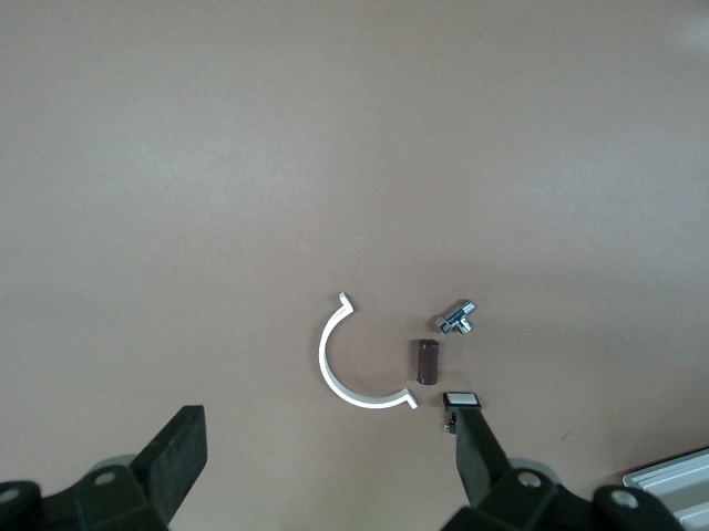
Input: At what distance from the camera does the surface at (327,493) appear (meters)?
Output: 0.671m
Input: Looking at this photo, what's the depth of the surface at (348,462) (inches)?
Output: 26.2in
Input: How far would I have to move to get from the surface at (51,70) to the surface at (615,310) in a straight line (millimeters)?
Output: 875mm
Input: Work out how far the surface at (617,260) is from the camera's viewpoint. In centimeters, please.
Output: 62.9cm
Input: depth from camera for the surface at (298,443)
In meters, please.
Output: 0.660m
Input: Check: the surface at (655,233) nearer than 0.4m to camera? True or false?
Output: false
